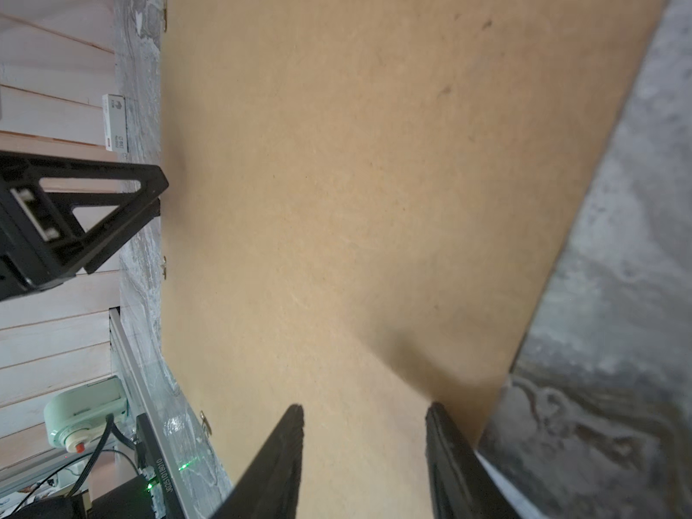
[request] Does the ray from the fingers go within 1 in of the board at x=350, y=202? (Y/N)
[reply] N.
[request] How far away along the pointing direction is the board at x=350, y=202 from the gripper fingertips in inches? Leave out the unit.
[reply] 1.7
